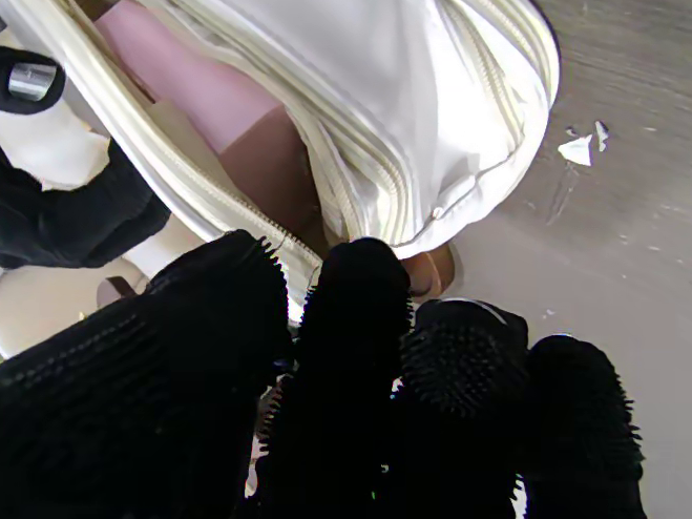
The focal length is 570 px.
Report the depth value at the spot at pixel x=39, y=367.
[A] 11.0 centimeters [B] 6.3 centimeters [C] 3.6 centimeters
B
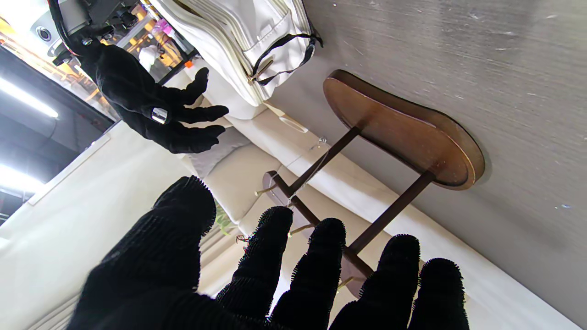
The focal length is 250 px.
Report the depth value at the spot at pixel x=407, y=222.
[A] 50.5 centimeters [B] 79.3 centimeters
A
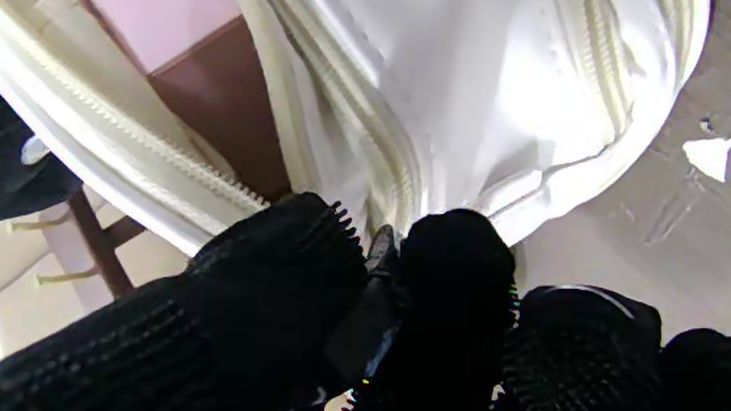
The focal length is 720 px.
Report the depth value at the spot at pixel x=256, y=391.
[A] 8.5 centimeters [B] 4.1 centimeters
A
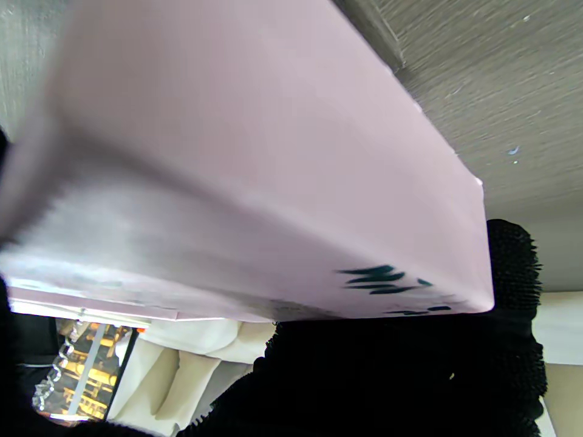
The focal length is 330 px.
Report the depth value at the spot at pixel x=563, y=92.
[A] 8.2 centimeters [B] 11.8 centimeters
B
